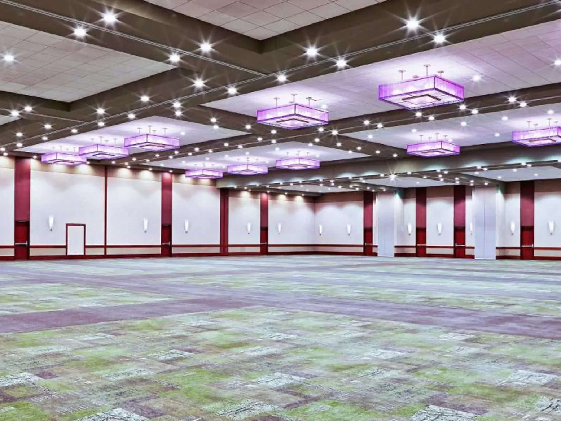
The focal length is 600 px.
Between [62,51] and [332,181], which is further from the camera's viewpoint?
[332,181]

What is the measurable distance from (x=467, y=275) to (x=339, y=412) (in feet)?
60.5

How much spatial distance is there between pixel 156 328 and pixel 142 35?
565cm

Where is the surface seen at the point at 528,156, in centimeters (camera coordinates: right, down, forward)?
(1090, -235, 2657)

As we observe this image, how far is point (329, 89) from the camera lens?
1693 cm

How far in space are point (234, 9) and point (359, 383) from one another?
7.82 m

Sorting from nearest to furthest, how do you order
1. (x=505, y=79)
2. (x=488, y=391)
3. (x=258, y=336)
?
(x=488, y=391) < (x=258, y=336) < (x=505, y=79)

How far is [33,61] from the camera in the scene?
1444 centimetres

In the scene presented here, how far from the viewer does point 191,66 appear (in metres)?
13.5

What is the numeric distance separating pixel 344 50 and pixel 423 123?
1020 cm

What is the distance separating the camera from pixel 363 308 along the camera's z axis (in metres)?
11.6

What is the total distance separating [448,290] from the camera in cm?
1583

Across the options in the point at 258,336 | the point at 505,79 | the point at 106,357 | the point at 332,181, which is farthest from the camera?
the point at 332,181

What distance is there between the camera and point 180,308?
11357 millimetres

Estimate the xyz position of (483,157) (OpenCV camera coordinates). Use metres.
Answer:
(9.38, -2.43, 27.90)

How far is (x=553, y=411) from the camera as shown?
4936 mm

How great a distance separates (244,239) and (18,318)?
1381 inches

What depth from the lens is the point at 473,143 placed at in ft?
89.1

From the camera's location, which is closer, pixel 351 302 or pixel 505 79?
pixel 351 302

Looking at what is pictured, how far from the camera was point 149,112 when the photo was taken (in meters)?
18.5

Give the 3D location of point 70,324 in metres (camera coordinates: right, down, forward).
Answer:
(-3.26, 1.77, 9.14)

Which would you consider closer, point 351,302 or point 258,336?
point 258,336

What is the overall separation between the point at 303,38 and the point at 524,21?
13.6 ft
